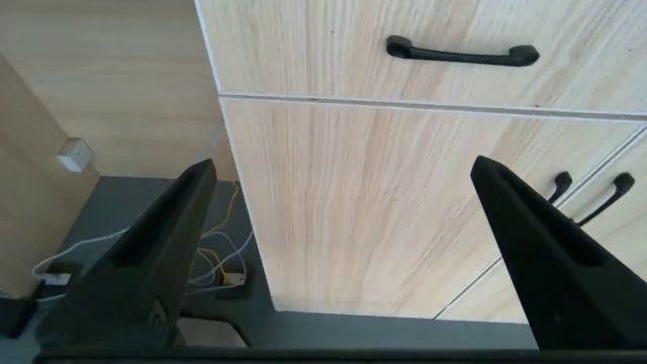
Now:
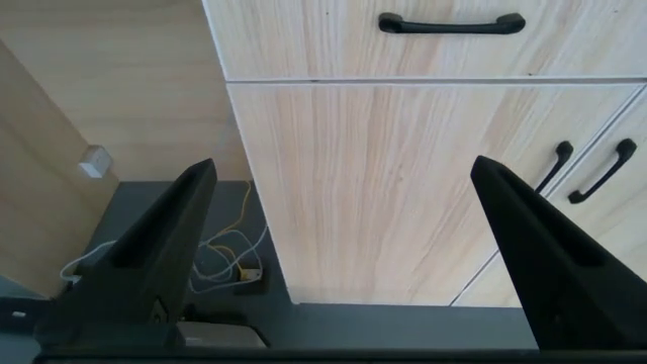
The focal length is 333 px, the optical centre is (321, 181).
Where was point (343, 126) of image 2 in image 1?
[340, 146]
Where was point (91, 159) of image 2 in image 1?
[71, 152]
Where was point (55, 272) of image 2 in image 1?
[27, 270]
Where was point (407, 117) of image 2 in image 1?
[408, 141]
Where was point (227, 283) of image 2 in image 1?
[210, 287]
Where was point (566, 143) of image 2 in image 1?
[566, 173]
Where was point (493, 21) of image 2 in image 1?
[506, 53]
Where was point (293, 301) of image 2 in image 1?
[277, 309]
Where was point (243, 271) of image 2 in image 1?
[226, 275]
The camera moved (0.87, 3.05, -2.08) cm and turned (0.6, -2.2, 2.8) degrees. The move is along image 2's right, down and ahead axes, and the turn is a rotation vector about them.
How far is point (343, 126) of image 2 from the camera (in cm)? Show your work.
Match in image 1: (340, 146)
Lens distortion: small
With the camera's turn undone = (340, 146) rotated by (-0.6, 2.2, -2.8) degrees = (351, 148)
Disparity in y = 148 − 126 = 22 px
Pixels from centre = 148 − 181 = -33 px
Depth = (focal length × move down − pixels from centre × move ahead) ÷ disparity = (333 × 3.05 − (-33) × (-2.08)) ÷ 22 = (1015.65 − 68.64) ÷ 22 = 947.01 ÷ 22 = 43.0 cm
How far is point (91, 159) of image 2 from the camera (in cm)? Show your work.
Match in image 1: (71, 152)
Lens distortion: small
With the camera's turn undone = (71, 152) rotated by (-0.6, 2.2, -2.8) degrees = (90, 168)
Disparity in y = 168 − 159 = 9 px, too small to triangulate
Estimated depth ≈ 114.9 cm
